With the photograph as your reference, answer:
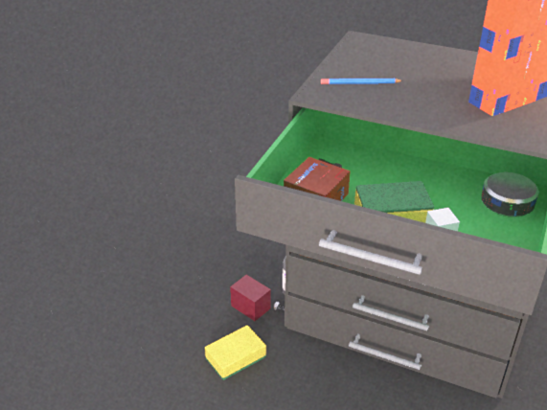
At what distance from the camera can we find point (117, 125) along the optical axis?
2.27 meters

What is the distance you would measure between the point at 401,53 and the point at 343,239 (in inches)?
19.96

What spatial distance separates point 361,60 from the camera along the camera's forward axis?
1363 millimetres

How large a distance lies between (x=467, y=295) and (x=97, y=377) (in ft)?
2.69

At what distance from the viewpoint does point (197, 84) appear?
2.50 meters

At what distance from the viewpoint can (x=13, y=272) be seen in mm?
1719

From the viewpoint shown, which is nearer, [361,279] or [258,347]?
[361,279]

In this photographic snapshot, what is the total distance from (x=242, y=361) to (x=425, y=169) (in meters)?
0.55

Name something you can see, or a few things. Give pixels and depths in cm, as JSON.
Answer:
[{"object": "can", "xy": [510, 194], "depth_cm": 114.8}, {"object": "block", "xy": [250, 297], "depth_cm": 157.2}, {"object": "sponge", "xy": [396, 199], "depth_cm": 113.4}, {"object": "pencil", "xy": [358, 80], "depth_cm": 128.3}]

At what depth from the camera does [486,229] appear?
3.720 ft

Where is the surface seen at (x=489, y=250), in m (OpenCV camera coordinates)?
(0.287, 0.061, 0.955)

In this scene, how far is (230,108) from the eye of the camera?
92.95 inches

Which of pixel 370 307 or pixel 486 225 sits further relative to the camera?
pixel 370 307

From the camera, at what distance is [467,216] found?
1.16m

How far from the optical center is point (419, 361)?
1.46m

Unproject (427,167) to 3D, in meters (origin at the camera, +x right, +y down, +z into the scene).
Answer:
(0.274, -0.067, 1.272)

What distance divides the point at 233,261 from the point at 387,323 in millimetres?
466

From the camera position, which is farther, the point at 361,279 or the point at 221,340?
the point at 221,340
